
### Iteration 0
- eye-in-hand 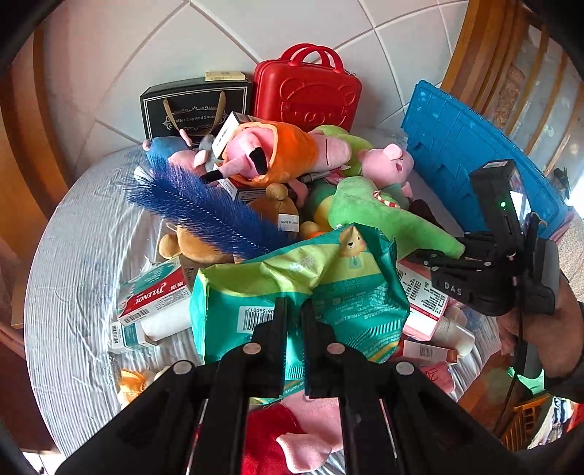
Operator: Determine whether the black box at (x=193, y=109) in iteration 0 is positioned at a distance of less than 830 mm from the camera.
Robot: Yes.
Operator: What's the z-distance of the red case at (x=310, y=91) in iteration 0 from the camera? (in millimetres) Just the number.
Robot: 464

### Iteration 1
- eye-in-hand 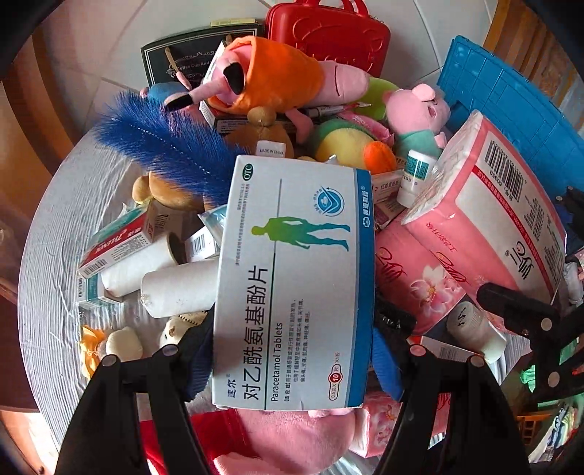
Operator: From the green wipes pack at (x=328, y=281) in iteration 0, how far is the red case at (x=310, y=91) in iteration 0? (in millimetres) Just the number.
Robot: 532
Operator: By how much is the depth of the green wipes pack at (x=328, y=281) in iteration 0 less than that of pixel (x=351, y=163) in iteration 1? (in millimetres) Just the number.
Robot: 92

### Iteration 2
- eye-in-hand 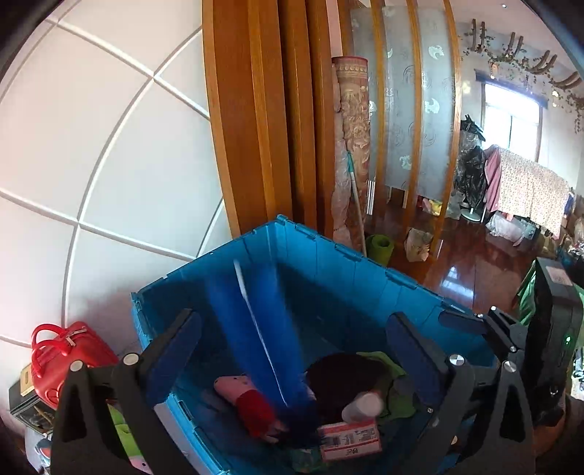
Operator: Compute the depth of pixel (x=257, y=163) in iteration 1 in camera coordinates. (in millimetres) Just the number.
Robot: 104
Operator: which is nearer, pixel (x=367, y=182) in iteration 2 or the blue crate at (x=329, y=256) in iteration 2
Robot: blue crate at (x=329, y=256) in iteration 2
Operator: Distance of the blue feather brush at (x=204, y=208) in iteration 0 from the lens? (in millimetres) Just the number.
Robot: 226
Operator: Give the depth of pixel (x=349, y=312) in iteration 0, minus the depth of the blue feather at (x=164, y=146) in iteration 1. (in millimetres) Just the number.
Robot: -27
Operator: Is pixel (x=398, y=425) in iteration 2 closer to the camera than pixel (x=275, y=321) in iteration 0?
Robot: No.
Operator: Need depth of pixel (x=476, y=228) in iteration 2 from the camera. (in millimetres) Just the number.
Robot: 2373
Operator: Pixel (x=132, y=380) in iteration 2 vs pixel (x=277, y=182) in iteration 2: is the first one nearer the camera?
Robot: Yes.
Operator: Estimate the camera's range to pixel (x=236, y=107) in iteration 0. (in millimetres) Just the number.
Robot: 470
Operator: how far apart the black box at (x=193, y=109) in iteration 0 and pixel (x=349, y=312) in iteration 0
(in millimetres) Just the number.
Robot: 555
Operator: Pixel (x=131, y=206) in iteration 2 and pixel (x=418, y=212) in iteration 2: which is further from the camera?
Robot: pixel (x=418, y=212) in iteration 2
